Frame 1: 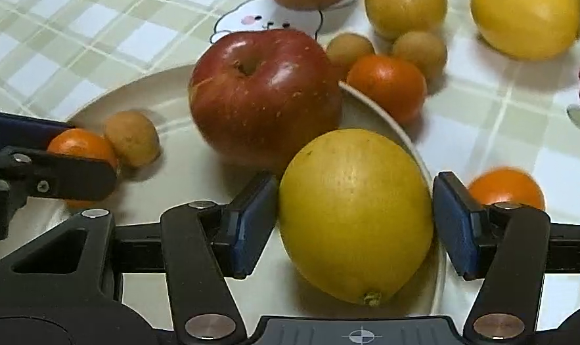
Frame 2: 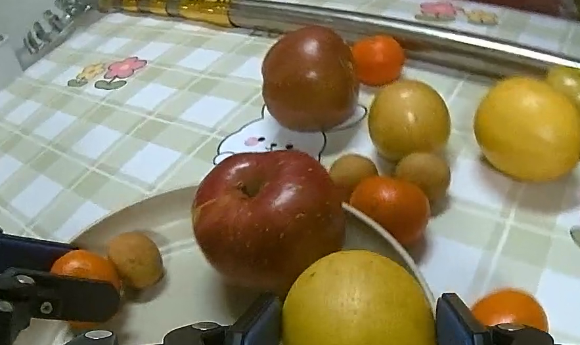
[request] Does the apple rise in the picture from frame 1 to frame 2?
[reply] No.
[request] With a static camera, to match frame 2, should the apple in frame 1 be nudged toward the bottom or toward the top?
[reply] Toward the bottom.
